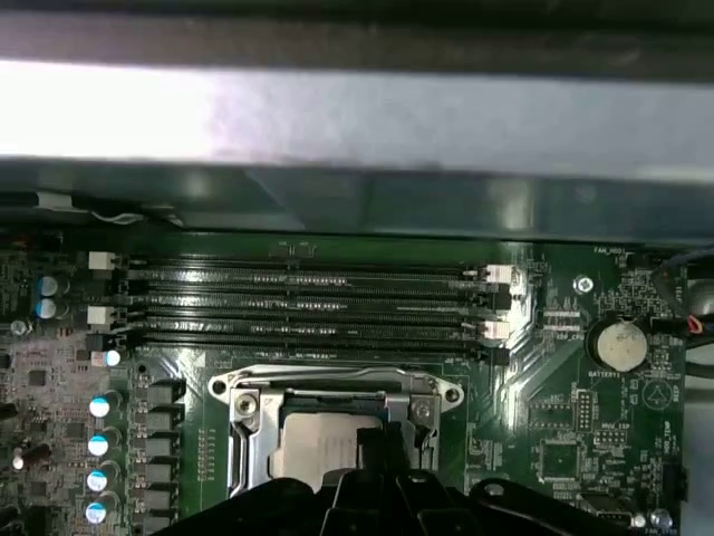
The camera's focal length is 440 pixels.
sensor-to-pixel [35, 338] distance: 17.8 centimetres
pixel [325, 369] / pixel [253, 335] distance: 3.2 centimetres
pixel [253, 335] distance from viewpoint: 17.8 centimetres
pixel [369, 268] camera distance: 17.7 centimetres
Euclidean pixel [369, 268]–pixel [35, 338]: 13.9 centimetres
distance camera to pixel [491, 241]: 17.8 centimetres
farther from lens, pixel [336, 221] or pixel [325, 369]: pixel [325, 369]
